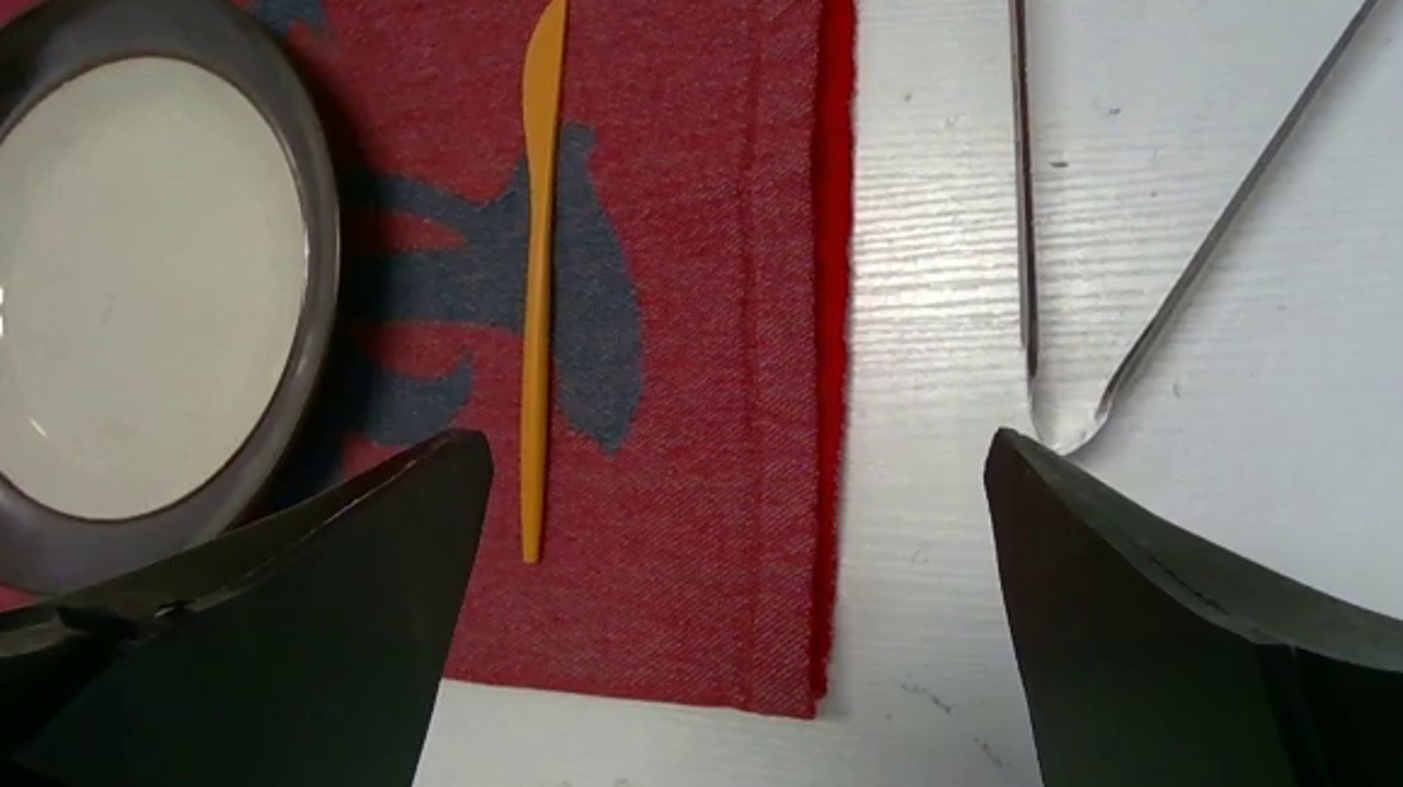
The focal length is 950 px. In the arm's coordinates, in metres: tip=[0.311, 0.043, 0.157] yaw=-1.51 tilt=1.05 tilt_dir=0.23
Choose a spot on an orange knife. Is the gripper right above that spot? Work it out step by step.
Orange knife: pixel (546, 49)
Spot straight below the gripper: (888, 468)
Error right in the picture ~ -0.114 m
Error up in the picture ~ 0.139 m
Picture right, in the arm's axes = (cos(yaw), sin(yaw)) = (cos(-1.51), sin(-1.51)) = (0.061, -0.998)
Picture up, in the arm's axes = (-sin(yaw), cos(yaw)) = (0.998, 0.061)
Move = error right * picture right + error up * picture up = -0.114 * (0.061, -0.998) + 0.139 * (0.998, 0.061) = (0.132, 0.122) m
Target = tip + move = (0.311, 0.043) + (0.132, 0.122) = (0.443, 0.165) m
Distance to move = sqrt(0.132**2 + 0.122**2) = 0.180 m
Lined up (within 0.02 m)? 0.180 >= 0.02, so no
